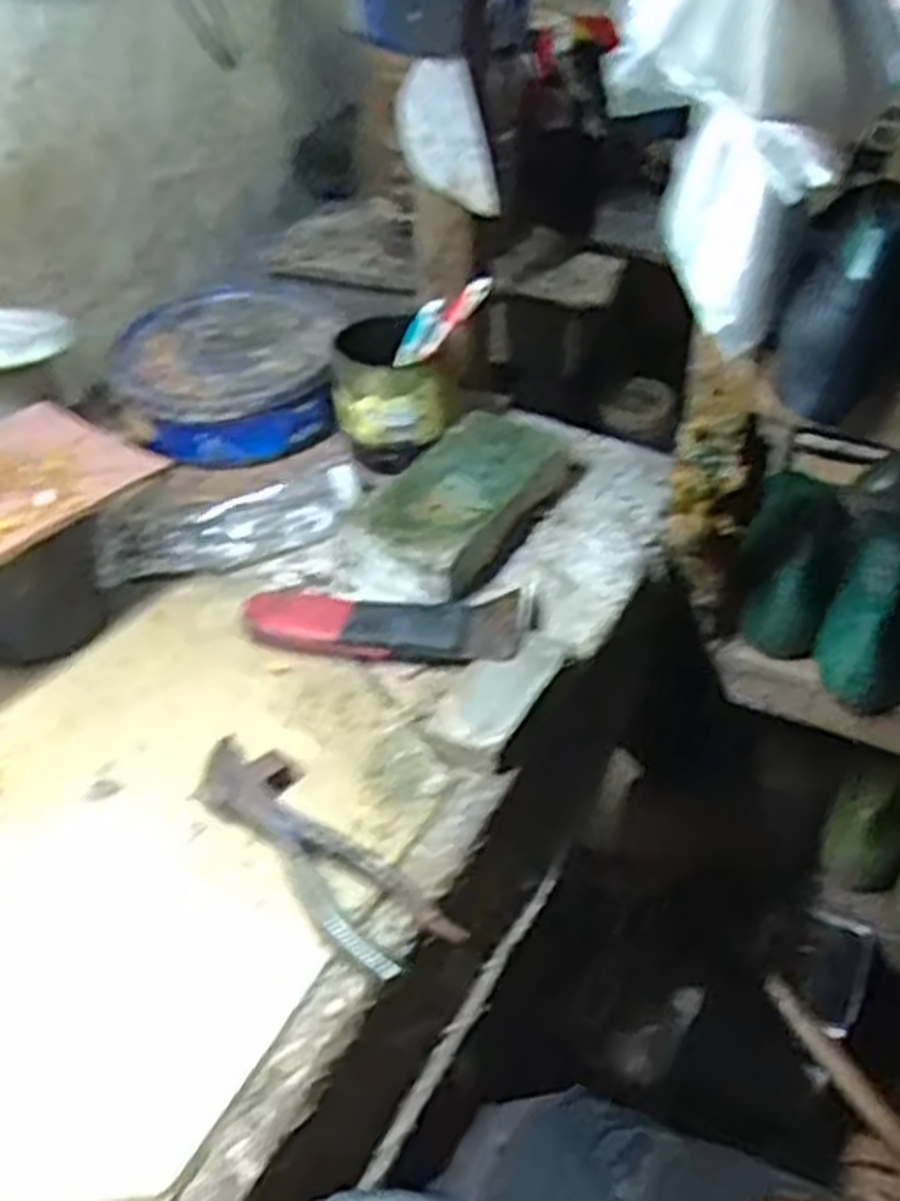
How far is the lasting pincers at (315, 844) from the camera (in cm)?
55.4
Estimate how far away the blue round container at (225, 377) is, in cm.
87.3
